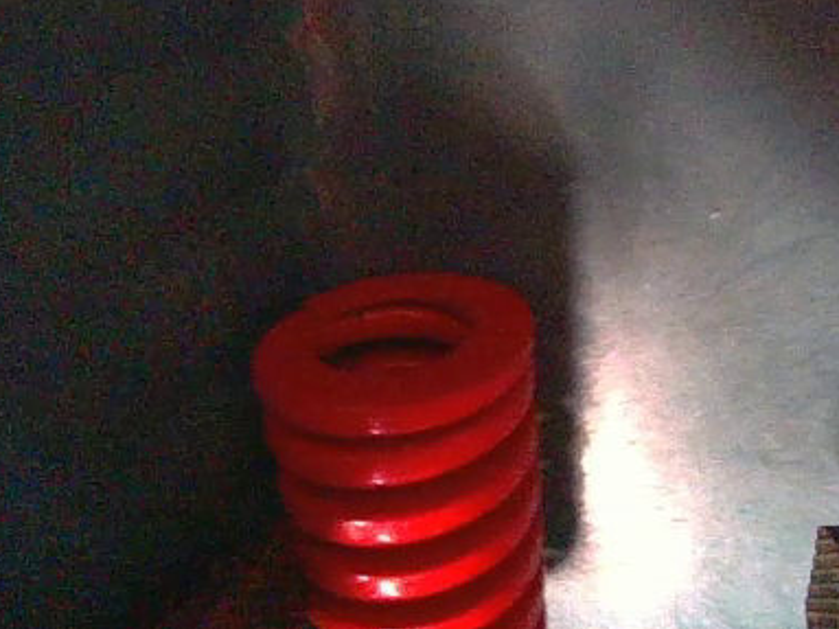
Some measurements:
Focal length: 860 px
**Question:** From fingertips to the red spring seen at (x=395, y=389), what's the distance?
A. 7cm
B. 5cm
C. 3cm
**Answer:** C. 3cm

